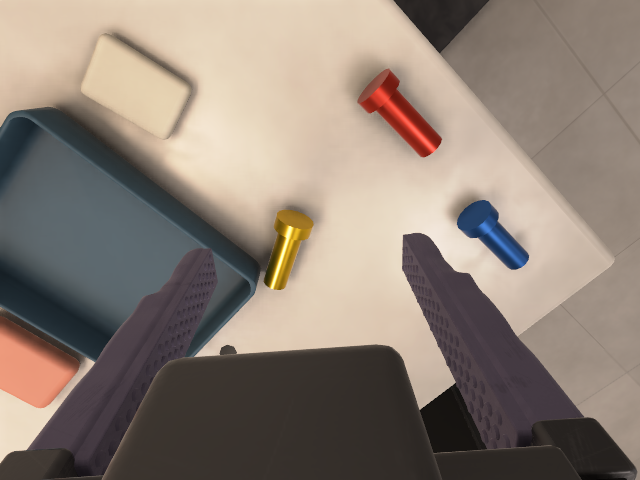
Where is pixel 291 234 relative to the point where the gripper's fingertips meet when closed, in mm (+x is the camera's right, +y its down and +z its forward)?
(-12, -11, 64)

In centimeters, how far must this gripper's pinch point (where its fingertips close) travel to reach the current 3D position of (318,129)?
9.8

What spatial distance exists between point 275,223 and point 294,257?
0.026 meters

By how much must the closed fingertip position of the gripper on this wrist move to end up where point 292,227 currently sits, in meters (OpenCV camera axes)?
(-0.011, -0.015, 0.062)

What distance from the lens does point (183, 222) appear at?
0.228 metres

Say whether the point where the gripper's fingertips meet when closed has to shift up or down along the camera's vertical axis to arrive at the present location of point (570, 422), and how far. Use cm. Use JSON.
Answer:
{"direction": "down", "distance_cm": 2.6}

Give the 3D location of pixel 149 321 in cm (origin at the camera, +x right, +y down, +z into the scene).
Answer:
(-5.0, 2.4, 11.4)

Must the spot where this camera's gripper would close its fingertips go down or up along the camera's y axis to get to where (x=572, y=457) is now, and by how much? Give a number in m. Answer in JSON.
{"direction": "down", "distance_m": 0.029}

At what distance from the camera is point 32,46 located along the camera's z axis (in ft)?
0.695

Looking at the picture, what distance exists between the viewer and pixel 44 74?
0.217m

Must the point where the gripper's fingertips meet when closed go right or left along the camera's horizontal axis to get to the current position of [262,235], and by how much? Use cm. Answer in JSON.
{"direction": "left", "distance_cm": 3.3}

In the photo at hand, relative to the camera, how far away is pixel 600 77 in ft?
3.313

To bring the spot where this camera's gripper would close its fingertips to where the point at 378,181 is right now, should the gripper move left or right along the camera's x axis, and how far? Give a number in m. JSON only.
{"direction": "right", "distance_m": 0.042}

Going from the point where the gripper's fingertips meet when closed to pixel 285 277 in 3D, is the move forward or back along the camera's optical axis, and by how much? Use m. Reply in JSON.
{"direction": "forward", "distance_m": 0.086}

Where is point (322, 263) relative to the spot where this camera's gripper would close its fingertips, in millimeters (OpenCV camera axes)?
(7, 8, 99)

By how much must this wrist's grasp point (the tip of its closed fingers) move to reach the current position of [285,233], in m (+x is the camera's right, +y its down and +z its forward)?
(-0.016, -0.012, 0.065)

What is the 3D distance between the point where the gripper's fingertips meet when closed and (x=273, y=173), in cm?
9.2

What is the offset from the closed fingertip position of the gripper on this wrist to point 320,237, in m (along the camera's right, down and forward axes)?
(0.005, -0.010, 0.091)

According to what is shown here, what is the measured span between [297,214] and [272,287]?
51mm

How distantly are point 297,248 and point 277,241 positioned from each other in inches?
0.53
